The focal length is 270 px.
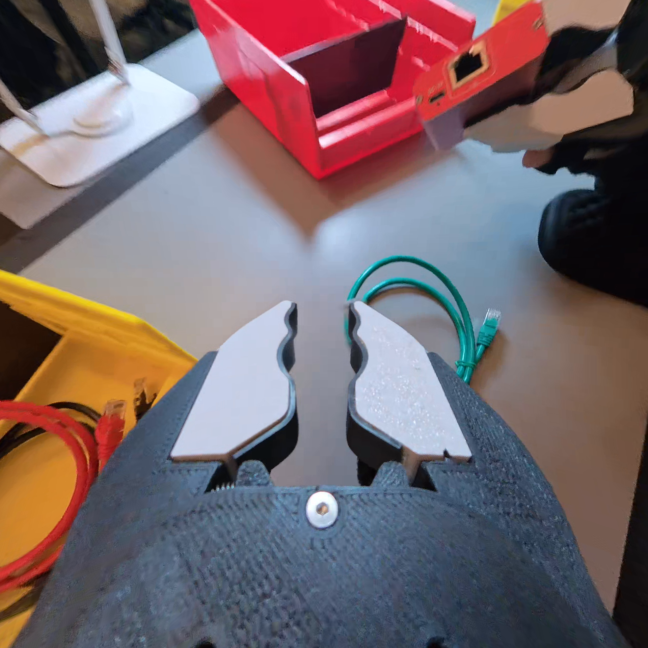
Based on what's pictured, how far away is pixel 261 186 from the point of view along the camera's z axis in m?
0.33

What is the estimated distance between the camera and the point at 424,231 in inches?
11.98

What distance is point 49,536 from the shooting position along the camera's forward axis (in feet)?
0.57

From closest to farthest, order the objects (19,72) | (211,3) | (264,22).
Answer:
1. (211,3)
2. (264,22)
3. (19,72)

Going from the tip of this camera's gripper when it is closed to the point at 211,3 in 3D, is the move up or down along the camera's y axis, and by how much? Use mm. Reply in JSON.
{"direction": "up", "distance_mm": 334}

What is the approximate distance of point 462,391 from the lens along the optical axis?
3.13 inches

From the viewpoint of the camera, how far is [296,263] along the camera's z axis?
0.29 metres

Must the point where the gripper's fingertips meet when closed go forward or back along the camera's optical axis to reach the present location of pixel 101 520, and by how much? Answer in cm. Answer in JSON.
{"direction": "back", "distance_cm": 9.3}

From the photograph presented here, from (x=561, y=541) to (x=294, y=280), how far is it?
254 millimetres

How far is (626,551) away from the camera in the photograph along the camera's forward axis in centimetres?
18.9

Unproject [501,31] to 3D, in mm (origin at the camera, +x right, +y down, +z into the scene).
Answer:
(84, -139, 129)

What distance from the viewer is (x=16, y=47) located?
4.048 feet

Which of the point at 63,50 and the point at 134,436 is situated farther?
the point at 63,50

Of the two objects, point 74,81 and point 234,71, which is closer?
point 234,71

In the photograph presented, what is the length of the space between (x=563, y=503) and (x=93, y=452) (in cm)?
34.8

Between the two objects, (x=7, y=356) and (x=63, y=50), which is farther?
(x=63, y=50)

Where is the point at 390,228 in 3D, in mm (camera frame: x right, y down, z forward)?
(74, -107, 305)

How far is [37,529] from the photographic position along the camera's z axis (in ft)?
0.63

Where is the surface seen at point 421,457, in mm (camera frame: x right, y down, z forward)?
(22, 31, 63)

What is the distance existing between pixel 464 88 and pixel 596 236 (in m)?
0.25

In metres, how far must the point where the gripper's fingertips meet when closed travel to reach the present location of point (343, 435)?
0.12

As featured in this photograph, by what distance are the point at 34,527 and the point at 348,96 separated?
539 mm

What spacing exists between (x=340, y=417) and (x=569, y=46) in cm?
28.4

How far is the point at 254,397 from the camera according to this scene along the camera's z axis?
77 mm

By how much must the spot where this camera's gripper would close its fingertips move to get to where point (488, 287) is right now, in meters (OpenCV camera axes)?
(0.167, -0.028, 0.131)

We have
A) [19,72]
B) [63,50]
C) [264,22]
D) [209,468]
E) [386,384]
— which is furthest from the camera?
[63,50]

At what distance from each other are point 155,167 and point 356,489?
427 mm
